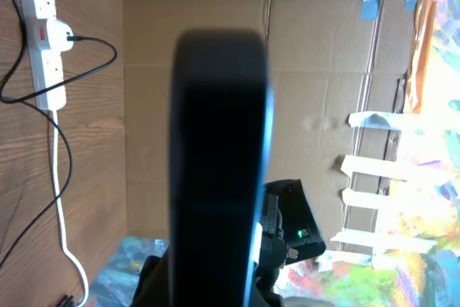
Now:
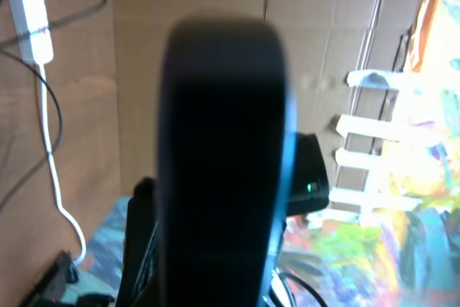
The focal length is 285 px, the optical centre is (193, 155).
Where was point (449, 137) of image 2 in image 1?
[457, 176]
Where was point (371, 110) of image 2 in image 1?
[375, 150]
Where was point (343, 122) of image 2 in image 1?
[347, 162]
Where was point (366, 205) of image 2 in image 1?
[378, 247]
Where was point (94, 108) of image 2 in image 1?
[102, 149]
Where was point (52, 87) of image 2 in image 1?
[63, 131]
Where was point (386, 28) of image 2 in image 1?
[383, 72]
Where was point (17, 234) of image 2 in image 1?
[21, 277]
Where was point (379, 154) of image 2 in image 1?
[386, 194]
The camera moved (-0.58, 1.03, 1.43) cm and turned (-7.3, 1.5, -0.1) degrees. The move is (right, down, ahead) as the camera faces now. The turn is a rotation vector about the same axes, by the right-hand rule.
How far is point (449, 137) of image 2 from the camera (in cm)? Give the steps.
Same point in image 1: (457, 176)
Lens distortion: small
Corrected for the turn = (457, 176) rotated by (7.3, -1.5, 0.1) degrees = (443, 140)
Parallax in x = 443 - 449 = -6 px, too small to triangulate
Depth by eye ≈ 87.7 cm
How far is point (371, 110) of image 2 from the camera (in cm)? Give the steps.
Same point in image 1: (375, 150)
Lens distortion: small
Corrected for the turn = (375, 150) rotated by (7.3, -1.5, 0.1) degrees = (366, 114)
Parallax in x = 366 - 371 = -5 px, too small to triangulate
Depth by eye ≈ 87.0 cm
